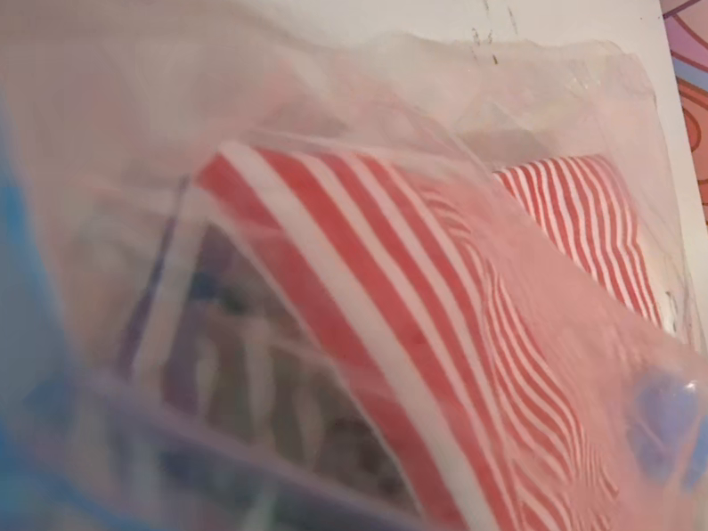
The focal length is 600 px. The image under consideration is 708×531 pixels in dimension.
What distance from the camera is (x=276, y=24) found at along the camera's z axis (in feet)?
0.645

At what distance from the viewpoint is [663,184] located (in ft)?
1.353

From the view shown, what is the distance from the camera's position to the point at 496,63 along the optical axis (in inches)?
11.07

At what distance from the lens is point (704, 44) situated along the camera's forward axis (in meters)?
0.528

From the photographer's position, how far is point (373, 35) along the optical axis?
0.225 meters

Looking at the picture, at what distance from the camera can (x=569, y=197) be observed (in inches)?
11.66
